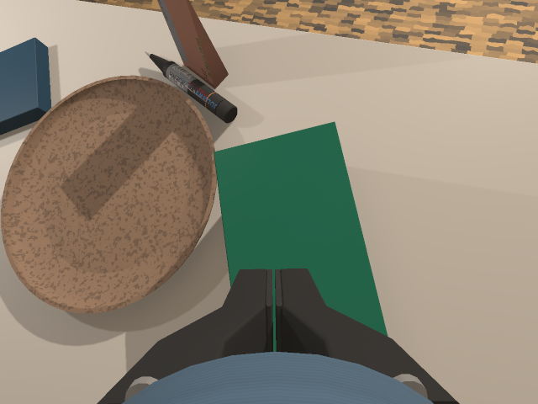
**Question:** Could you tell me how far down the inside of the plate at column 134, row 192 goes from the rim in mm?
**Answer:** 14 millimeters

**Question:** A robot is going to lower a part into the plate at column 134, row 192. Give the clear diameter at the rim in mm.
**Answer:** 216 millimeters

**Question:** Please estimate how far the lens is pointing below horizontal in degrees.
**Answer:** 72 deg

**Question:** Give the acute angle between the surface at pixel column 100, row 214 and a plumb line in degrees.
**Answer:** 90 deg

